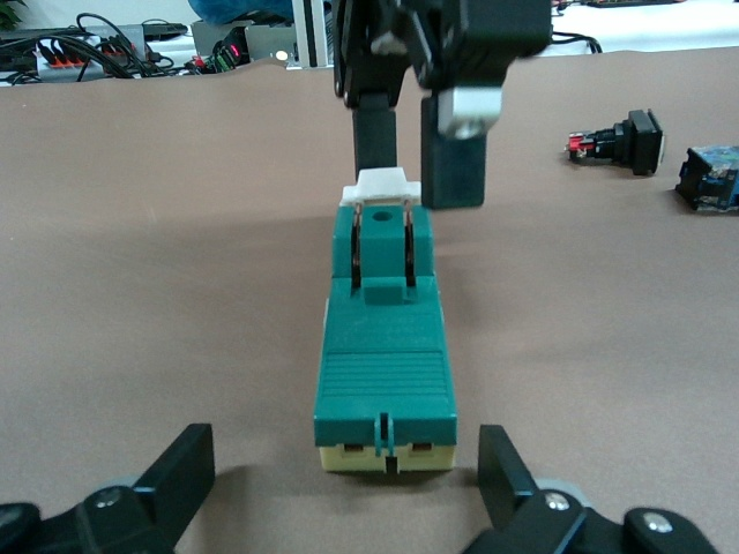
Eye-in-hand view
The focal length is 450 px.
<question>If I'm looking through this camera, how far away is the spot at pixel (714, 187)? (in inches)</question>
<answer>10.7 in from the camera.</answer>
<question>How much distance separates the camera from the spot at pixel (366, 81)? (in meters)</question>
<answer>That's 0.222 m.</answer>
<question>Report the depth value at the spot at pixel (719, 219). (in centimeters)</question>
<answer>The depth is 27.2 cm.</answer>
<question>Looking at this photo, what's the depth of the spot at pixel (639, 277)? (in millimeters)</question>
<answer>Close to 230 mm.</answer>
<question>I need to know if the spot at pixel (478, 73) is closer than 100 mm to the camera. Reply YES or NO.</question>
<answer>NO</answer>
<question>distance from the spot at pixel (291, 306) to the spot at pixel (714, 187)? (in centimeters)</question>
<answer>It comes to 26.4 cm.</answer>
